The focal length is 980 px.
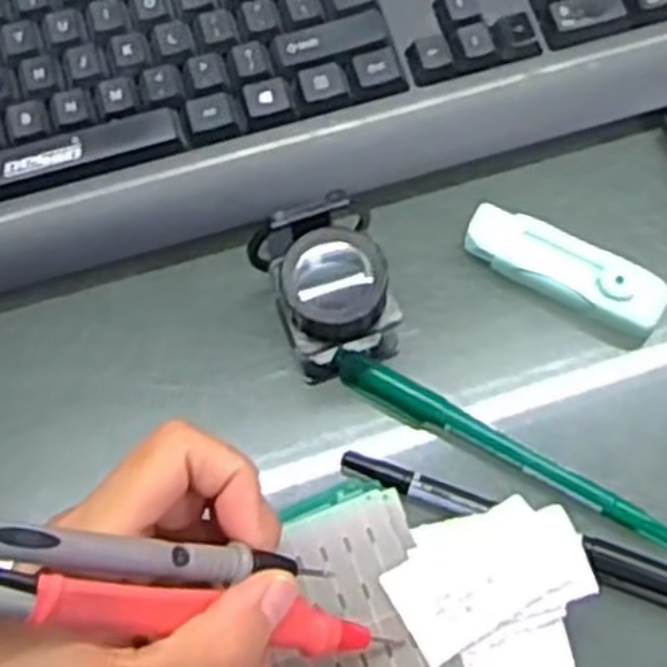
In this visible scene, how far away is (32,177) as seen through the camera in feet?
1.294

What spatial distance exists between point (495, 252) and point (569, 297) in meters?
0.034

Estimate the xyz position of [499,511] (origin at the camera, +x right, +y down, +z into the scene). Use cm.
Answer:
(5.7, 6.1, 34.0)

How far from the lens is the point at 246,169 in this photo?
0.404 metres

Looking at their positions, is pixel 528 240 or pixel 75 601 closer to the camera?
pixel 75 601

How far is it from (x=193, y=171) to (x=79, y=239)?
54 millimetres

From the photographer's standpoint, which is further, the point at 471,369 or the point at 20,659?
the point at 471,369

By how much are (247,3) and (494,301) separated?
165 millimetres

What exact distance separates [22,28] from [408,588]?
0.910 feet

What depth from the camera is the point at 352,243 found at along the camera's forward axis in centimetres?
35.7

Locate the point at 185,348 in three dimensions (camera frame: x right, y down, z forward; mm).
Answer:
(-59, 6, 397)

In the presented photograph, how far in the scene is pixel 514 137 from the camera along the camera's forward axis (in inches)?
16.60

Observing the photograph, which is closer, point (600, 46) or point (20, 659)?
point (20, 659)

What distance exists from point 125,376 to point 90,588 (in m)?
0.144

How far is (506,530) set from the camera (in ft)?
1.103

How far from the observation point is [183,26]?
0.413m

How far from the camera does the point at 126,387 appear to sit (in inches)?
15.42

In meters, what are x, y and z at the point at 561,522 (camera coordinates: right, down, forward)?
(0.078, 0.064, 0.338)

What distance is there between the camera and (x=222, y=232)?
412mm

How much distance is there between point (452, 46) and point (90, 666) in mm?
280

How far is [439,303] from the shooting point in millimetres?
401
